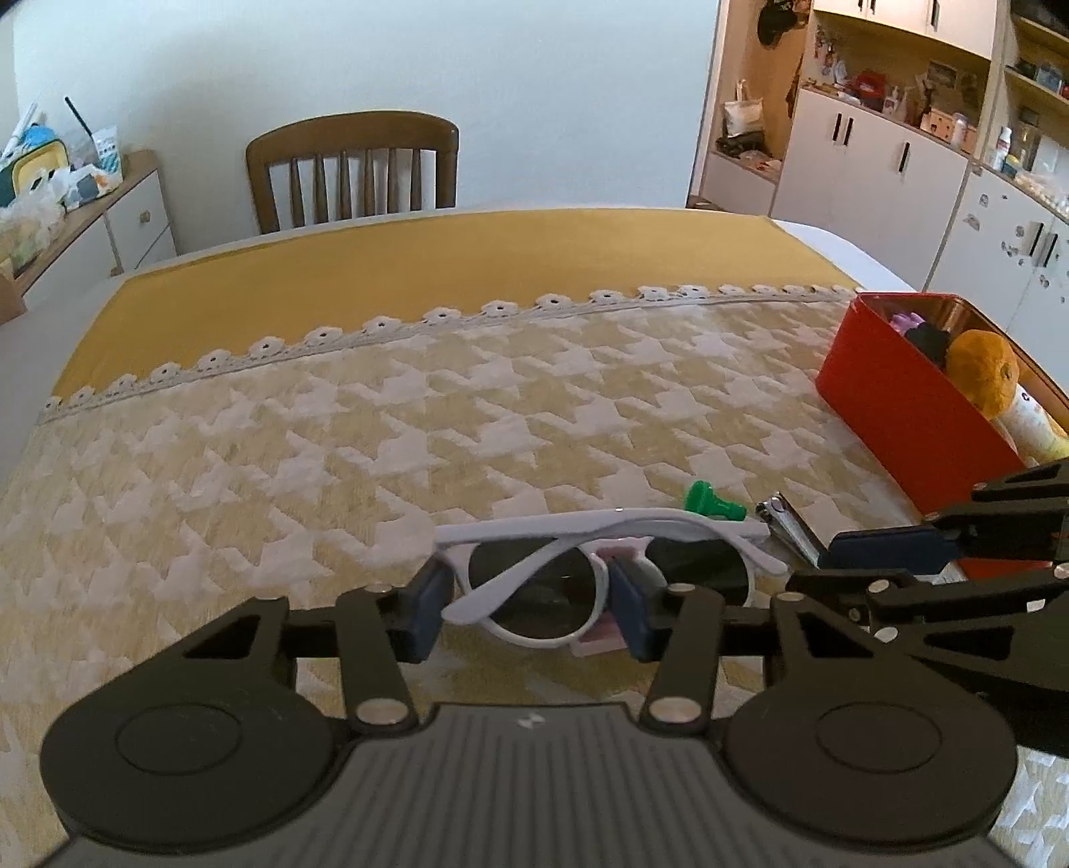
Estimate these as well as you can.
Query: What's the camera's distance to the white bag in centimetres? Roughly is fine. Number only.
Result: 227
